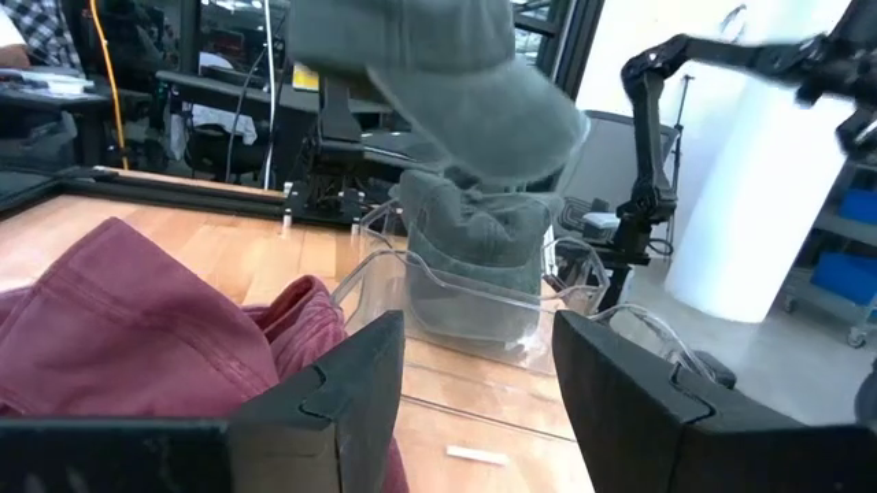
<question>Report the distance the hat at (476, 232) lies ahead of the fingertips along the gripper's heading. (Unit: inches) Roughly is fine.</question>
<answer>12</answer>
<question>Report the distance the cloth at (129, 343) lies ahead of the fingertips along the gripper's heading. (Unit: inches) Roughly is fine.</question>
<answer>3</answer>
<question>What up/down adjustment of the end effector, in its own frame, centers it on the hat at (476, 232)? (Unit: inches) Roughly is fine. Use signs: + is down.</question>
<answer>3</answer>
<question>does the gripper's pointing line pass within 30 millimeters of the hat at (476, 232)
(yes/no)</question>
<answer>no</answer>
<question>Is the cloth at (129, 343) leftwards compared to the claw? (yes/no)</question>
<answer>yes</answer>
